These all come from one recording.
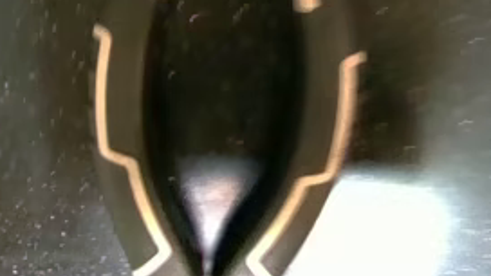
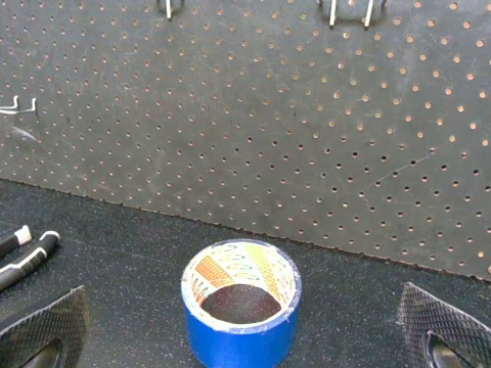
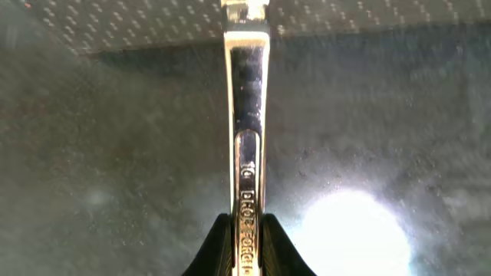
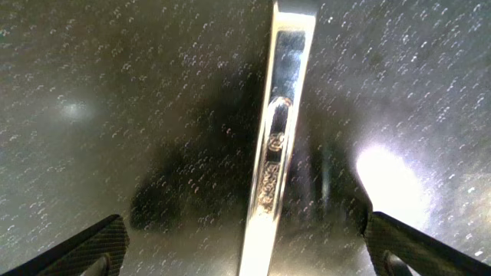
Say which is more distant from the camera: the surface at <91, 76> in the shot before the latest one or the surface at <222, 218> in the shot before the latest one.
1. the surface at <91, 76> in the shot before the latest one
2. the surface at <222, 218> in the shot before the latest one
1
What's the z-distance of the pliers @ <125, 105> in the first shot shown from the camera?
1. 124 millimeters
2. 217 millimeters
1
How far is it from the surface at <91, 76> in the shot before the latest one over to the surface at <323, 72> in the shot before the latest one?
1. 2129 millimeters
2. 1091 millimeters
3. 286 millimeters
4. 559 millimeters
3
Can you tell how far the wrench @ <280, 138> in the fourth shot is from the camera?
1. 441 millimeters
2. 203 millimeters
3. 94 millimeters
3
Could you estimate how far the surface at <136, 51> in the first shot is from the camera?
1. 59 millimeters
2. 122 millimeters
2
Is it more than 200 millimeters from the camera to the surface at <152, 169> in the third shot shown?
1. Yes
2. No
1
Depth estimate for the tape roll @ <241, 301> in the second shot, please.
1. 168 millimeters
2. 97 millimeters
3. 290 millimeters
3
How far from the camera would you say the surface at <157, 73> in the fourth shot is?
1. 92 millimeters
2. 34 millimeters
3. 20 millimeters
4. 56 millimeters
1
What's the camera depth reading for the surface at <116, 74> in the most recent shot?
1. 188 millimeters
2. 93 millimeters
2
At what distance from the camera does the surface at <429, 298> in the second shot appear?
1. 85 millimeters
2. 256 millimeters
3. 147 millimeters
1
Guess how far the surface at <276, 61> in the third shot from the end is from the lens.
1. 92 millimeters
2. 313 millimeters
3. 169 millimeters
2
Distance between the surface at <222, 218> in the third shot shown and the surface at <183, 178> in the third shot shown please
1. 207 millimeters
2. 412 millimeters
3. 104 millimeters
1
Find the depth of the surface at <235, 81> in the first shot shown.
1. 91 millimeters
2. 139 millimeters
2
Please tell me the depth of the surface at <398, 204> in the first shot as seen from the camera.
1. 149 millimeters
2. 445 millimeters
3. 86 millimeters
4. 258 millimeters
1
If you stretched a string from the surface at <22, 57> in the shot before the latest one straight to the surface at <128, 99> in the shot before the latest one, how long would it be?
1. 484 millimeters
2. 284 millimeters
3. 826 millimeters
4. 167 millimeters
4
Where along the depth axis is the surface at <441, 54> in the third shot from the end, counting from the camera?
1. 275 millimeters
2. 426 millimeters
1
